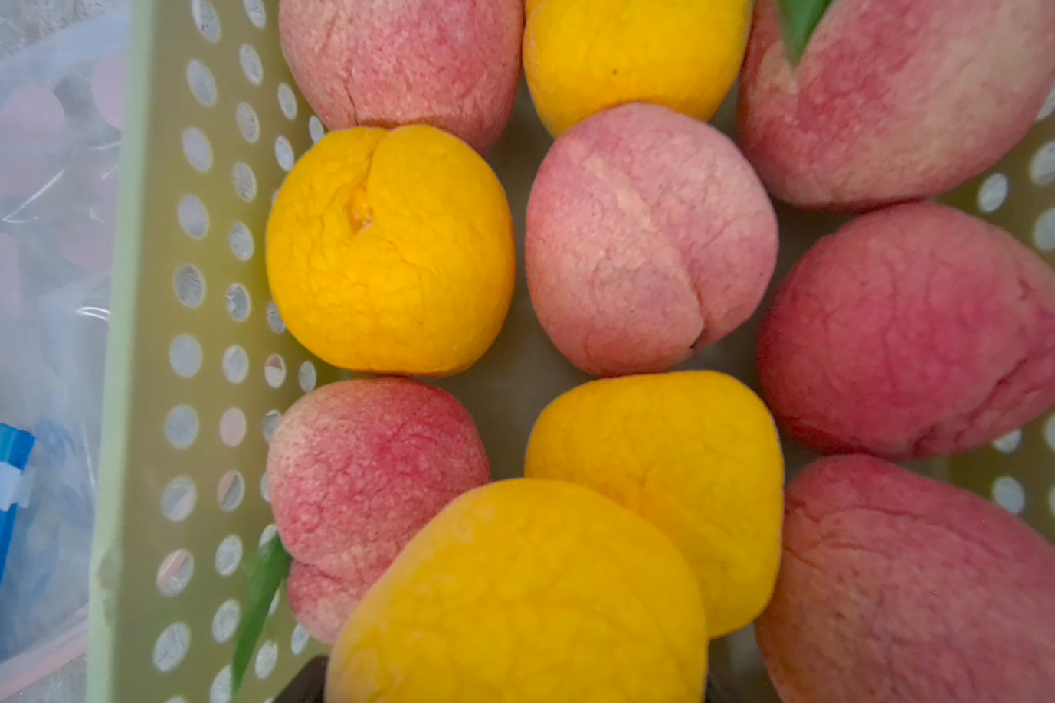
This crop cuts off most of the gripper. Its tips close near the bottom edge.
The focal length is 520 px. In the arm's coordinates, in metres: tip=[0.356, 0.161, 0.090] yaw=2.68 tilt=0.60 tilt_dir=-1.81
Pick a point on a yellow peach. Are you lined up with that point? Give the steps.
Yellow peach: pixel (512, 665)
Spot straight below the gripper: (517, 687)
Offset right in the image ≈ 0.003 m
Offset up in the image ≈ 0.013 m
Image right, in the arm's axes = (cos(yaw), sin(yaw)) = (cos(2.68), sin(2.68)) = (-0.895, 0.445)
Image up, in the arm's axes = (-sin(yaw), cos(yaw)) = (-0.445, -0.895)
Move = offset right × image right + offset up × image up = 0.003 × (-0.895, 0.445) + 0.013 × (-0.445, -0.895) = (-0.008, -0.010) m
Target = tip + move = (0.356, 0.161) + (-0.008, -0.010) = (0.348, 0.151) m
Length of the move = √((-0.008)² + (-0.010)²) = 0.013 m
Lined up (within 0.02 m)? 0.013 < 0.02, so yes
